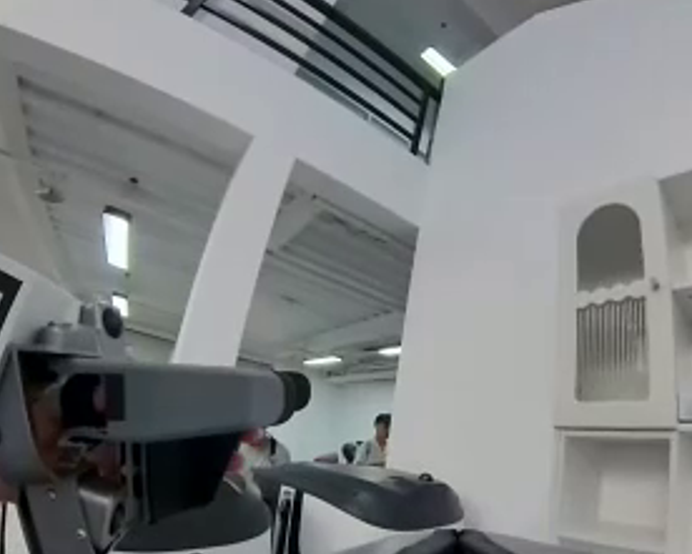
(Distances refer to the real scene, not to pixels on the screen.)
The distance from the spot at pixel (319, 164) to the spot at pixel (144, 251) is 2.4 m.
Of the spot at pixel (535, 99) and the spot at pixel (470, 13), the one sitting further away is the spot at pixel (470, 13).
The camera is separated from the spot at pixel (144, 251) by 3.6 m.
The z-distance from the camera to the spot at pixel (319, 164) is 1.9 m.
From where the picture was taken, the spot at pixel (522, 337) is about 1.2 m away.
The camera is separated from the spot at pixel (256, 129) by 1.8 m.
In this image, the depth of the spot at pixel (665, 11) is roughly 1.2 m.
